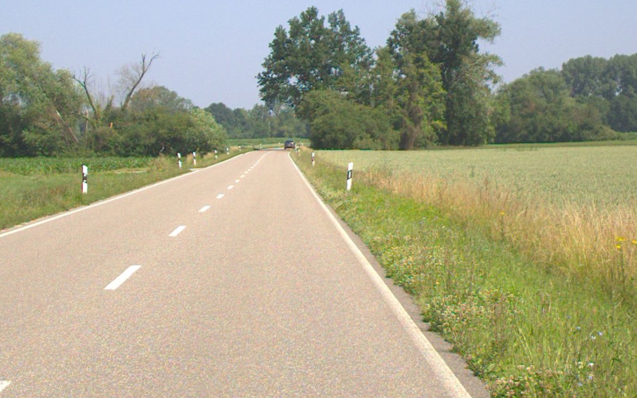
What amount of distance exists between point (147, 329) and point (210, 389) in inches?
157

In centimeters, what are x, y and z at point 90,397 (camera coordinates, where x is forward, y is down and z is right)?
(1198, 118, -136)

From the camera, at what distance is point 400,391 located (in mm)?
12277

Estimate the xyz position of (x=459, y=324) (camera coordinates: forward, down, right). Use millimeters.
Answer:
(15878, 987, 1114)

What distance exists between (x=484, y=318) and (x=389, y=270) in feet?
28.7

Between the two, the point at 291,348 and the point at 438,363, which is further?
the point at 291,348

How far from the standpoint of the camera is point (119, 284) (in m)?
21.1

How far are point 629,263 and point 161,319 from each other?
5310 millimetres

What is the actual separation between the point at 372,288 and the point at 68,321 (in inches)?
185

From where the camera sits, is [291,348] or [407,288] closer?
[291,348]

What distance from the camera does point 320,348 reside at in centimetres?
1485

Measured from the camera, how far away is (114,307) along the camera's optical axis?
1822 centimetres

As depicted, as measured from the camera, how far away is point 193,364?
13.8 m

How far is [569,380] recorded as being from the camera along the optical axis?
440 inches

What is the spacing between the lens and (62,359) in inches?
553

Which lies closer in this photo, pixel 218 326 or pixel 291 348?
pixel 291 348

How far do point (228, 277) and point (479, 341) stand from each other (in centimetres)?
791

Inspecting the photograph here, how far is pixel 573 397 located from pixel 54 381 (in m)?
3.59

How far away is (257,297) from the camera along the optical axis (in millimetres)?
19481

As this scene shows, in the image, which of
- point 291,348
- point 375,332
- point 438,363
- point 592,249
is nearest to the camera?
point 438,363

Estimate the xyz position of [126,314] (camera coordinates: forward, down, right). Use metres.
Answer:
(17.66, 1.01, -1.69)

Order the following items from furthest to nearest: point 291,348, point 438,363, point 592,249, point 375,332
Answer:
point 592,249 > point 375,332 > point 291,348 > point 438,363

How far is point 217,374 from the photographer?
43.2 feet
